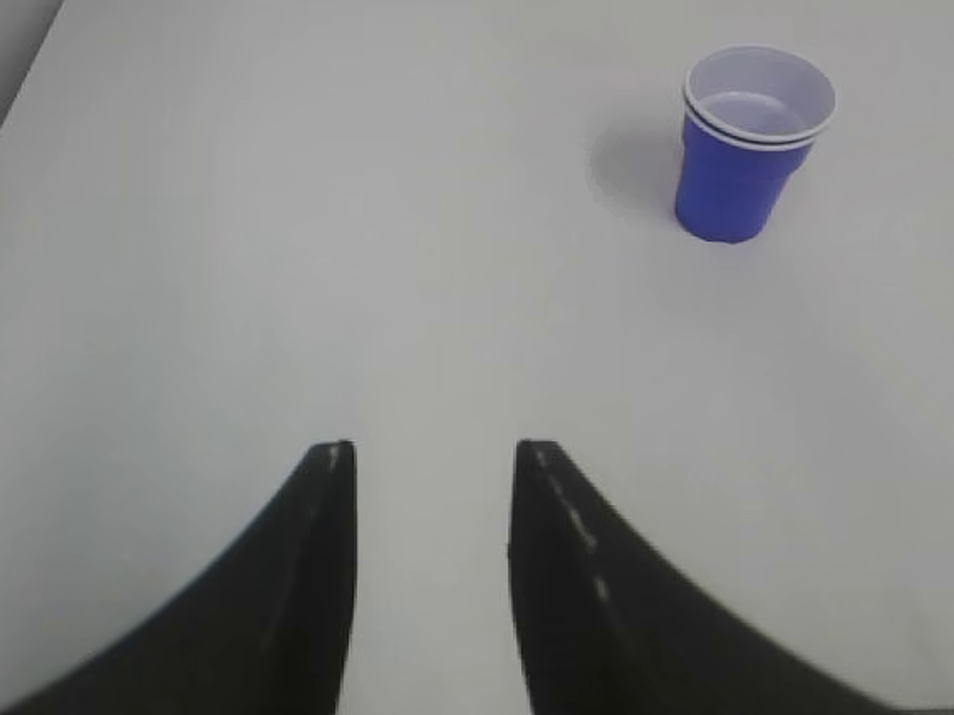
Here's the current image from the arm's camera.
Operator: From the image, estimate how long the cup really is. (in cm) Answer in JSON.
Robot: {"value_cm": 10.0}
